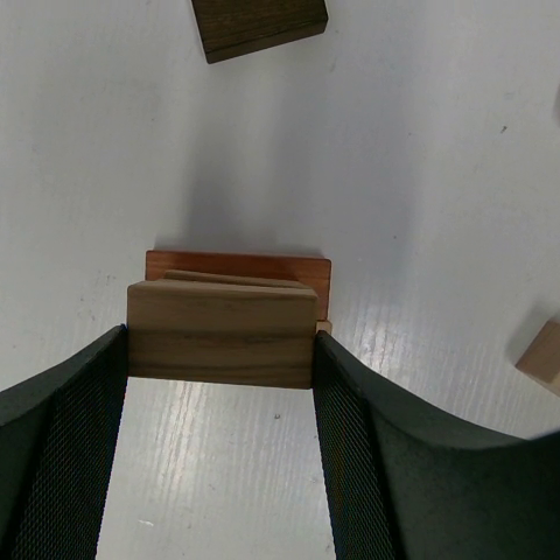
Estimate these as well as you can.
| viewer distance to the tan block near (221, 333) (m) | 0.141 |
